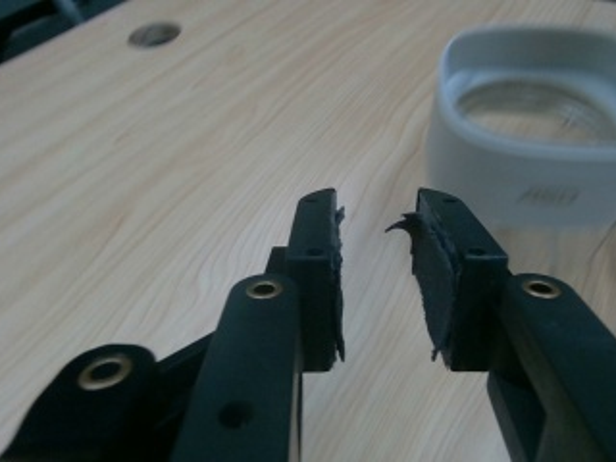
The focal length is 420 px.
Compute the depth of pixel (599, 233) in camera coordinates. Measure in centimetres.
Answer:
Around 22cm
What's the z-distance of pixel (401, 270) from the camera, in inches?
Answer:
Around 9in
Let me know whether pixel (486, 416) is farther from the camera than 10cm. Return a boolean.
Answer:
True
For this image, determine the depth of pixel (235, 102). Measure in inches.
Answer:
Around 13in
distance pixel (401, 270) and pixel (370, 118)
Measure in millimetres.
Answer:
Around 130mm
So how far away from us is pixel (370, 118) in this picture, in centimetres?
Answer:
Around 30cm
